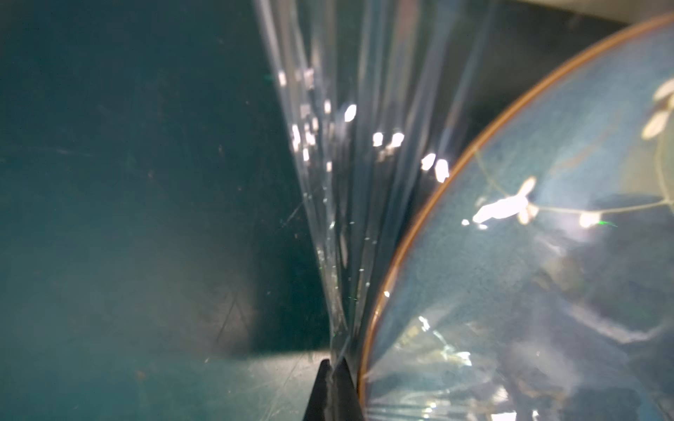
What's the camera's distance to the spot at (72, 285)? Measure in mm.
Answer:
91 mm.
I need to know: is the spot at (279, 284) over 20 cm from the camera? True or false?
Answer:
False.
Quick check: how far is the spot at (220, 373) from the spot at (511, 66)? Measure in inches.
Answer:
6.4 in
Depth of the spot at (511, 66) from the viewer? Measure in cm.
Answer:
Maybe 8.4 cm.
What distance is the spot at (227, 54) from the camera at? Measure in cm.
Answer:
It's about 8.0 cm away.
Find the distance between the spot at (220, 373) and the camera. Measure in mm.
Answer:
The spot at (220, 373) sits about 104 mm away.
